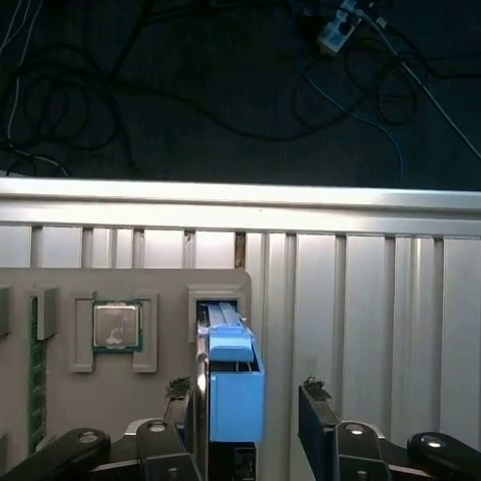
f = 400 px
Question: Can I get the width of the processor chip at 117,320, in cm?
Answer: 3.4 cm.

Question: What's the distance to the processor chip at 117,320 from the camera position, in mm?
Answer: 287 mm.

